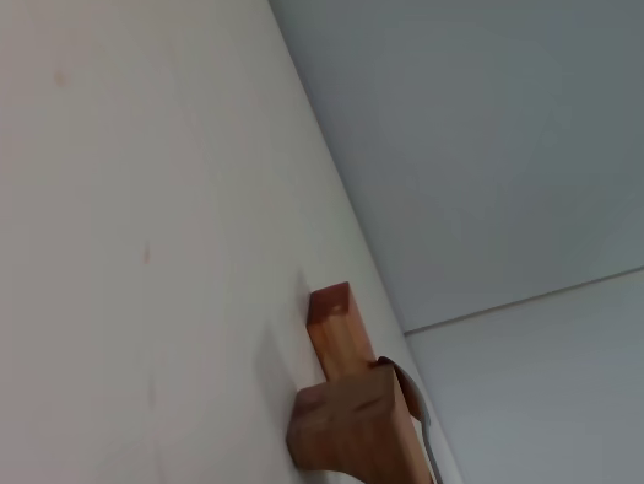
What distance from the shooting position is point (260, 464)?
0.550 ft

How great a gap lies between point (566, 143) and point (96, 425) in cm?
48.5

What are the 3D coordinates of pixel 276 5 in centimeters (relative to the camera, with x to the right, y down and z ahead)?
(-2.8, -14.7, 46.8)

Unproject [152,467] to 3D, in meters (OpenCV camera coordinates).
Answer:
(-0.026, 0.035, 0.117)

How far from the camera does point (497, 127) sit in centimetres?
52.4

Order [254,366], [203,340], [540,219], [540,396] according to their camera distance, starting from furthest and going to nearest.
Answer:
1. [540,396]
2. [540,219]
3. [254,366]
4. [203,340]

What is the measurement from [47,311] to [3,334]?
11 millimetres

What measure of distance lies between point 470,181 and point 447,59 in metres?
0.10

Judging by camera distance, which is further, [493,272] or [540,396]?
[540,396]

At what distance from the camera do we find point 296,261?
28.3 cm

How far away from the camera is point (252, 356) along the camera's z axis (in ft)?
0.62

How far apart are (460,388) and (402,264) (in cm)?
16.3

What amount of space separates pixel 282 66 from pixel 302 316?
0.699ft

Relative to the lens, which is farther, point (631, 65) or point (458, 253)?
point (458, 253)

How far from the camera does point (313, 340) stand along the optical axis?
263mm

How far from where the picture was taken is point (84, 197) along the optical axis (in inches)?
4.88

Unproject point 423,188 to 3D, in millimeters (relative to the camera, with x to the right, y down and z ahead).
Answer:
(75, -40, 555)

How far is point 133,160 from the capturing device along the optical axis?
15.1cm

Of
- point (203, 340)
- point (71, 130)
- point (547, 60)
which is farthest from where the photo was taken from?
point (547, 60)

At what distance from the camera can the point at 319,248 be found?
35.1 centimetres

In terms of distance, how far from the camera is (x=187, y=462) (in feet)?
0.43

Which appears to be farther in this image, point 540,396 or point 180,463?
point 540,396
